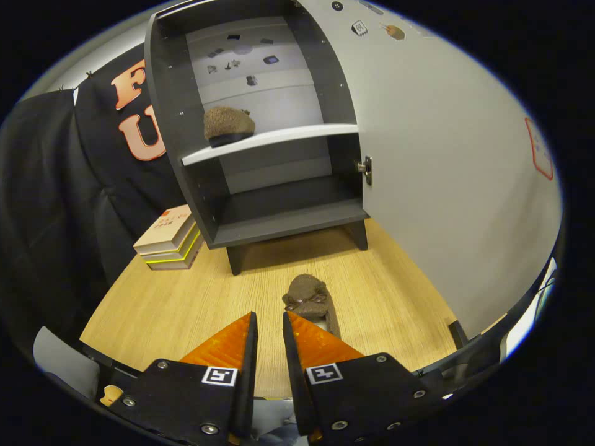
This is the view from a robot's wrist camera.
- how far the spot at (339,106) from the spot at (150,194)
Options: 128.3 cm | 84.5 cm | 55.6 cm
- 84.5 cm
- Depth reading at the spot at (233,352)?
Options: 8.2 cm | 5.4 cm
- 8.2 cm
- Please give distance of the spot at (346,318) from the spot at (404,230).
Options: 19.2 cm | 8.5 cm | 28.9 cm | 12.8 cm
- 19.2 cm
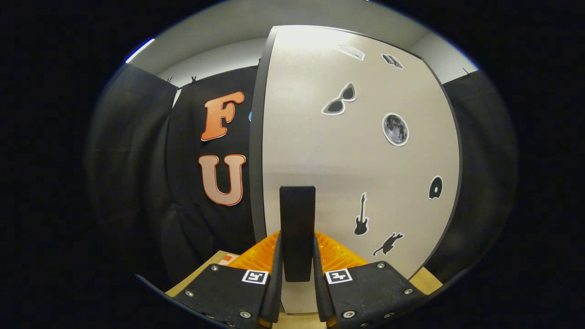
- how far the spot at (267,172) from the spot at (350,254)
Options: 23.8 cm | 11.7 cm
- 11.7 cm
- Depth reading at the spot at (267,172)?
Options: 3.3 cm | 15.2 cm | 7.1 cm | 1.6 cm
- 15.2 cm
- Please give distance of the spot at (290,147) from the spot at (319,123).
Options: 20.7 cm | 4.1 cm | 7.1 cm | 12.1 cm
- 4.1 cm
